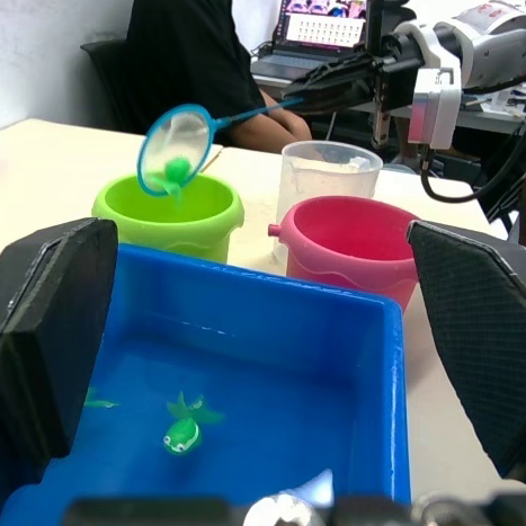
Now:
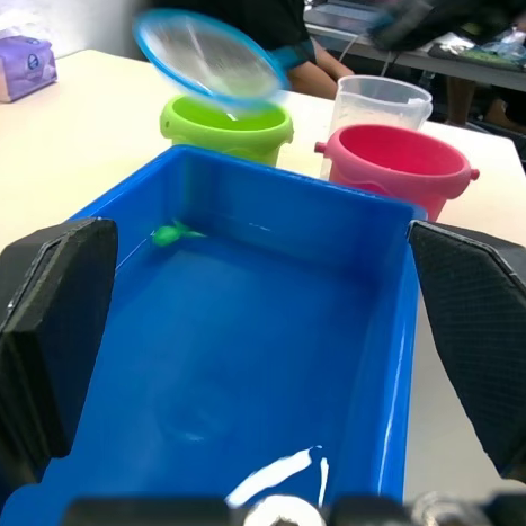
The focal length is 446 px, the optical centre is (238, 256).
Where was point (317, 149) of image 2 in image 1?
[270, 232]
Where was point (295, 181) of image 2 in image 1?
[250, 280]
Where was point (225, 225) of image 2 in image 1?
[176, 330]
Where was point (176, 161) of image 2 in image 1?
hidden
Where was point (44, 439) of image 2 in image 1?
on the gripper
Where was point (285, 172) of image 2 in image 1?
[239, 270]
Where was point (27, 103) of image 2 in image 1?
out of view
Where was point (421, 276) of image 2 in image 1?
on the gripper
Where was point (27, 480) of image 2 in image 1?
on the gripper
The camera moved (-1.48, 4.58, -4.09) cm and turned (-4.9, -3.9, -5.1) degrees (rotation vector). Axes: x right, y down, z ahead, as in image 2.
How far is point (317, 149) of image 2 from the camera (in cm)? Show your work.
Same point in image 1: (270, 232)
Lens distortion: small
Corrected for the turn = (270, 232) rotated by (4.9, 3.9, 5.1) degrees = (305, 198)
Shift in y = 198 - 149 = 49 px
Pixels from centre = 198 - 256 = -58 px
Depth = (focal length * move down - pixels from centre * move ahead) / shift = (446 * 4.58 - (-58) * (-4.09)) / 49 = (2042.68 - 237.22) / 49 = 1805.46 / 49 = 36.8 cm
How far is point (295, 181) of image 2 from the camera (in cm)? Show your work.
Same point in image 1: (250, 280)
Lens distortion: small
Corrected for the turn = (250, 280) rotated by (4.9, 3.9, 5.1) degrees = (280, 244)
Shift in y = 244 - 181 = 63 px
Pixels from centre = 244 - 256 = -12 px
Depth = (focal length * move down - pixels from centre * move ahead) / shift = (446 * 4.58 - (-12) * (-4.09)) / 63 = (2042.68 - 49.08) / 63 = 1993.6 / 63 = 31.6 cm
